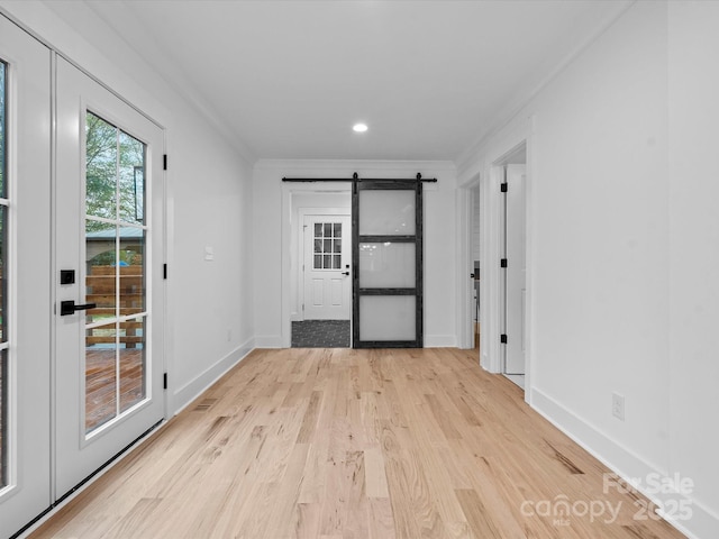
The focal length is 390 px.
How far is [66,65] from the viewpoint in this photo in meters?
1.75

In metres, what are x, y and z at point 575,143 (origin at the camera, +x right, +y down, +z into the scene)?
(1.32, -0.77, 2.37)

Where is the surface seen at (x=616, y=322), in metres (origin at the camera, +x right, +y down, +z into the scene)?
(1.32, 0.28, 2.00)

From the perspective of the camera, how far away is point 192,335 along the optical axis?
10.1ft

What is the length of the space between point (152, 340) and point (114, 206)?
2.87ft

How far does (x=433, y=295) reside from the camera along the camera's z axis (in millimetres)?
5059

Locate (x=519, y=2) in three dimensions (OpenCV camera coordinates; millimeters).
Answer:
(827, -1378, 2000)

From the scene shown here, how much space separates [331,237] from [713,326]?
6.63 meters

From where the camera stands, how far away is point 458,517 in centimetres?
160

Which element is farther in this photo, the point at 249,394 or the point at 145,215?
the point at 249,394

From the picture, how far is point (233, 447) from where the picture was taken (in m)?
2.23

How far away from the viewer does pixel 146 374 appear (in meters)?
2.43

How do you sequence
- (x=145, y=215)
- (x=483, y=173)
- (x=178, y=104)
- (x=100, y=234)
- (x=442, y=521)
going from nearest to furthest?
1. (x=442, y=521)
2. (x=100, y=234)
3. (x=145, y=215)
4. (x=178, y=104)
5. (x=483, y=173)

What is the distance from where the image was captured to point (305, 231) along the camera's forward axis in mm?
7688

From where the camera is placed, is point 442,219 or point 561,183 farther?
point 442,219

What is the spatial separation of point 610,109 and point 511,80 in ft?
3.16

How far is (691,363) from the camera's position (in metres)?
1.49

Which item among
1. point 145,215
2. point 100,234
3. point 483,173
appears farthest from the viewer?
point 483,173

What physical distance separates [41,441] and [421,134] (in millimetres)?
3716

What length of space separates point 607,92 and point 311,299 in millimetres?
6297

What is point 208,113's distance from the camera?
3.29m

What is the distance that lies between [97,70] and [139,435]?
6.62ft
